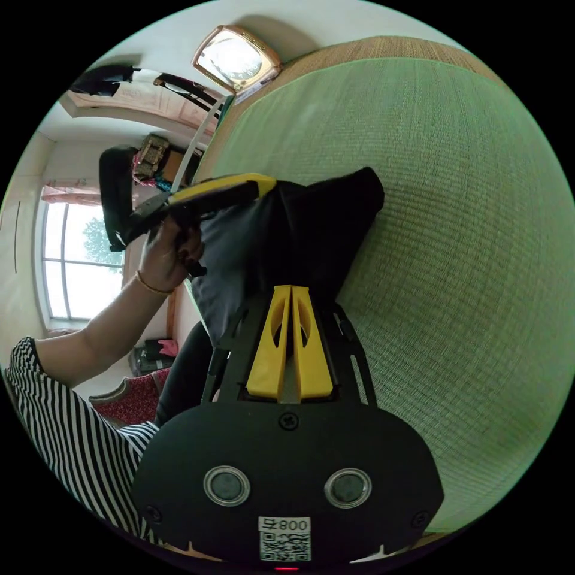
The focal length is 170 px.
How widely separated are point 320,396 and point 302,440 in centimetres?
2.2

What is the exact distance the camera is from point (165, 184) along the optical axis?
181.3 centimetres

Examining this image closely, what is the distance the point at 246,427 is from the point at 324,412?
2.6 centimetres

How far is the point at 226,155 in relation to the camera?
0.459 metres

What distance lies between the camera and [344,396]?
5.7 cm

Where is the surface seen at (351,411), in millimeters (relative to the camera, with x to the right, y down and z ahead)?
(22, 40, 46)

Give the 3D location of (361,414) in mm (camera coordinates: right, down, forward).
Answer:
(25, 41, 45)

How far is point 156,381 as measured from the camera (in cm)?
78.8

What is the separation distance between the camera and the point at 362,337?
16.9cm

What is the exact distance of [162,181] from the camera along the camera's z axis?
1720mm

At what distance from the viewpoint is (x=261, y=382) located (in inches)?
2.43

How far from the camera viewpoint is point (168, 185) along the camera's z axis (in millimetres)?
1860

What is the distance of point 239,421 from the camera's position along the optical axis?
0.044m

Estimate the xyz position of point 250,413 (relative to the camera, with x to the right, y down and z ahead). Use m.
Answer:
(-0.013, 0.040, 0.046)
